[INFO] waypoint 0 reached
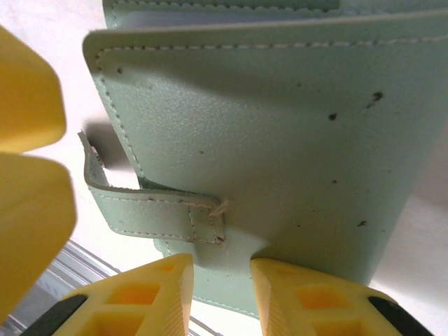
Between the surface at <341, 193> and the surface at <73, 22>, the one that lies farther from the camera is the surface at <73, 22>.
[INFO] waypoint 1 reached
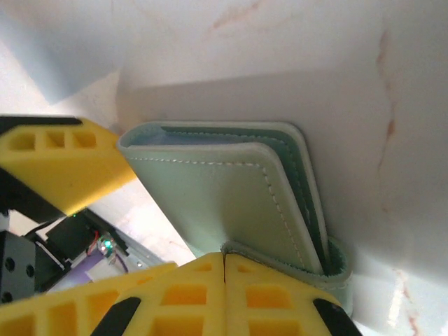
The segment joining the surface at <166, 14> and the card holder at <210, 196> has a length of 2.0 inches.
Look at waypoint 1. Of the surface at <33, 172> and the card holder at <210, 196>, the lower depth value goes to the card holder at <210, 196>.
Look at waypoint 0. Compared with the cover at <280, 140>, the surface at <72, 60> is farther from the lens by 1.6 inches.
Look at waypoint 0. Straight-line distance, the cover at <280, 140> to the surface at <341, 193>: 0.8 inches.
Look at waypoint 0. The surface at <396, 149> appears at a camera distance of 2.1 inches.
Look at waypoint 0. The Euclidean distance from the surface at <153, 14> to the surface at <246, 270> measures 3.1 inches.
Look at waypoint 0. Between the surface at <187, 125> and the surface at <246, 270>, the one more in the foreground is the surface at <187, 125>.
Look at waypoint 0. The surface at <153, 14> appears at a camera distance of 2.6 inches.
